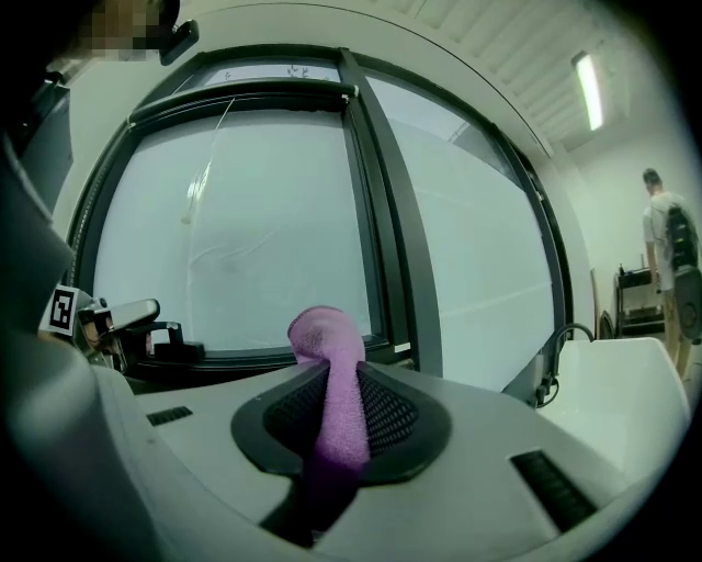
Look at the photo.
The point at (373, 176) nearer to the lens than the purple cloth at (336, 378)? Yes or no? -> no
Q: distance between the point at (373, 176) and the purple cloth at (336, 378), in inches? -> The segment joining the point at (373, 176) and the purple cloth at (336, 378) has a length of 14.5 inches.
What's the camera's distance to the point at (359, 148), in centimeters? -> The range from the camera to the point at (359, 148) is 33.8 centimeters.
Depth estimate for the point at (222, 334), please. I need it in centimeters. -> Seen from the camera, the point at (222, 334) lies at a depth of 27.6 centimeters.
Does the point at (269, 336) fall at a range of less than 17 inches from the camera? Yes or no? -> yes
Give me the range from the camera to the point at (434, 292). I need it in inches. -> In camera coordinates, the point at (434, 292) has a depth of 12.4 inches.
